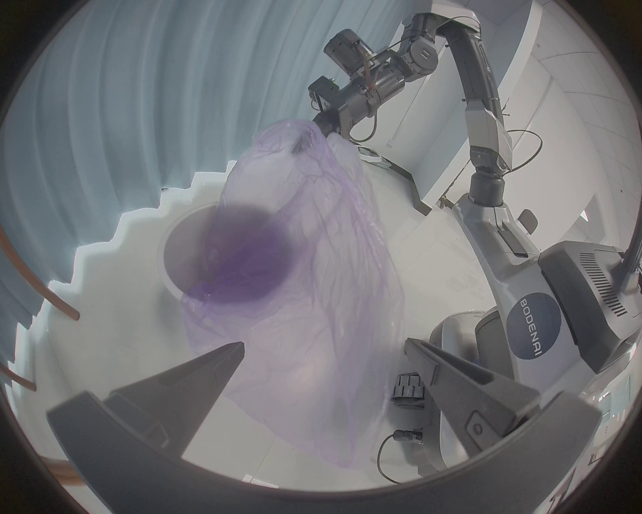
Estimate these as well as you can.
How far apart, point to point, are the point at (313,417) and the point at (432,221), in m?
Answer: 1.65 metres
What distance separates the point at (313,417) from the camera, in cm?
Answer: 29 centimetres
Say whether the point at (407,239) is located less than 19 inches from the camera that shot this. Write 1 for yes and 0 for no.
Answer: 0
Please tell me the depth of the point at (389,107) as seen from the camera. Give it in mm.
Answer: 1618 millimetres
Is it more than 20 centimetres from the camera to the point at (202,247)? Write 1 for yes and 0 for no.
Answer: 1
